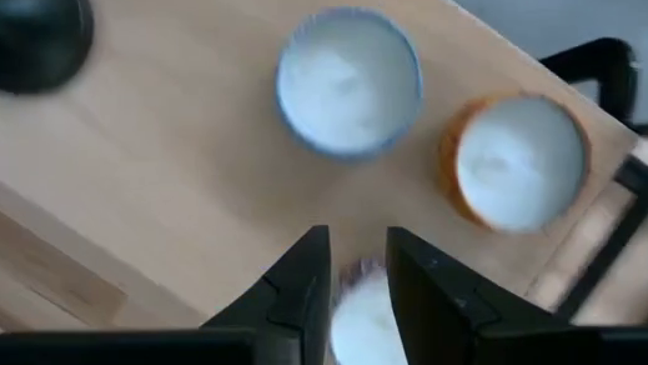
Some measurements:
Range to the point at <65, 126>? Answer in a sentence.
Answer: The camera is separated from the point at <65, 126> by 19.5 centimeters.
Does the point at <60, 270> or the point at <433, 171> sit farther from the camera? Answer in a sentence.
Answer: Comparing how far the point at <60, 270> and the point at <433, 171> are from the camera, the farther is the point at <60, 270>.
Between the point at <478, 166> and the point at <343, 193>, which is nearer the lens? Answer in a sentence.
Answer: Of the point at <343, 193> and the point at <478, 166>, the one in front from the camera's view is the point at <478, 166>.
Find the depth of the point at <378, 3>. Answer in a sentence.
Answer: The picture puts the point at <378, 3> at a depth of 18.8 centimeters.
